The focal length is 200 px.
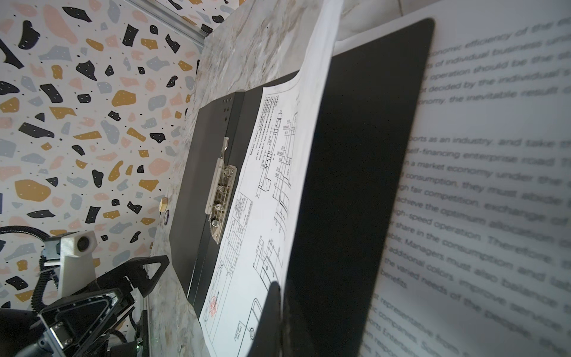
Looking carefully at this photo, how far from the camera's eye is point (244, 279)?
0.20 metres

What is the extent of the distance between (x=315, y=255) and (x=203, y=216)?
0.23 meters

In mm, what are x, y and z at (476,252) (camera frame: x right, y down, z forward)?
(81, 29, 82)

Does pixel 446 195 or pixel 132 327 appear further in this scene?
pixel 132 327

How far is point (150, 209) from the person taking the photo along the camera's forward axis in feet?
2.27

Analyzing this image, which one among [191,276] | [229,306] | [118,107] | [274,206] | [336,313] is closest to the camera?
[336,313]

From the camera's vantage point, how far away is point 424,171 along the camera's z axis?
0.10 metres

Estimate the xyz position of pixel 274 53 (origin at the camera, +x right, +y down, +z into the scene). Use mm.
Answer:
(-9, -144, 250)

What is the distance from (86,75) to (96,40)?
89 millimetres

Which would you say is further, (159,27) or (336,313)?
(159,27)

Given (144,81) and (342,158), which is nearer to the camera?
(342,158)

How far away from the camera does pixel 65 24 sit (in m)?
0.49

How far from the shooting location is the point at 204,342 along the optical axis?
25.1 centimetres

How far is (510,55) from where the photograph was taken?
0.281 feet

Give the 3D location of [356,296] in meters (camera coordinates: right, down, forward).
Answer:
(0.043, 0.065, 0.115)

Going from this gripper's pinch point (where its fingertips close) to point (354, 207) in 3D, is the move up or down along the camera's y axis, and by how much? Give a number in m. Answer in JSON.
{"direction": "up", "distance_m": 0.032}

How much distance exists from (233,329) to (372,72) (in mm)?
244

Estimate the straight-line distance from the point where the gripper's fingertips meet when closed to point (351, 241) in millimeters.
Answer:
55

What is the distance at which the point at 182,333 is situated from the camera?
316 millimetres

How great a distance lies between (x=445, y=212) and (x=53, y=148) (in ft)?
2.69

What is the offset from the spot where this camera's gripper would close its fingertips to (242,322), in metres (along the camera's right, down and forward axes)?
(-0.035, 0.078, 0.093)

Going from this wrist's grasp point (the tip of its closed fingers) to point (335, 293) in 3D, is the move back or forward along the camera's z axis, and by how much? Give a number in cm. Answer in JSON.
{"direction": "forward", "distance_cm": 3.2}

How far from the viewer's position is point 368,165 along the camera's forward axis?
0.12m

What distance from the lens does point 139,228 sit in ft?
2.25

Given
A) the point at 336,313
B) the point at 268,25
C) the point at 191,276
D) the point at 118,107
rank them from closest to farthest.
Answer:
the point at 336,313
the point at 268,25
the point at 191,276
the point at 118,107

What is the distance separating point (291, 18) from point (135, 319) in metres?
0.76

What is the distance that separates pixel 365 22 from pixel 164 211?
64.4 centimetres
